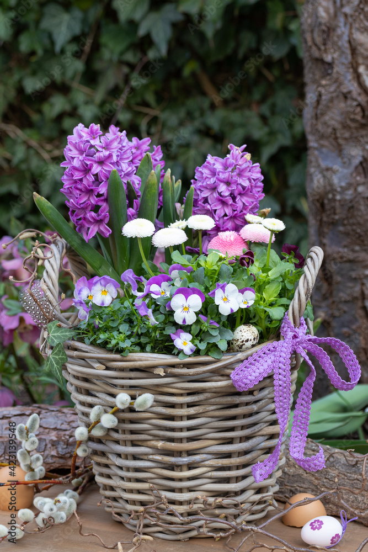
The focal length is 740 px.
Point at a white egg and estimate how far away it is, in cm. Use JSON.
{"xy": [321, 531], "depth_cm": 78.4}
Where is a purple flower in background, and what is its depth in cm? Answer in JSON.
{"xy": [97, 171], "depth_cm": 82.9}
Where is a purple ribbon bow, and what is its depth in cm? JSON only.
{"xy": [283, 387], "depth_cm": 75.4}
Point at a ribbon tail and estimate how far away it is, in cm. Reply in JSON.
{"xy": [280, 406], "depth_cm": 76.0}
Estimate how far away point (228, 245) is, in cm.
84.6
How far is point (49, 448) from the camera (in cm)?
95.7
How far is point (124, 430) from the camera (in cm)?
78.8
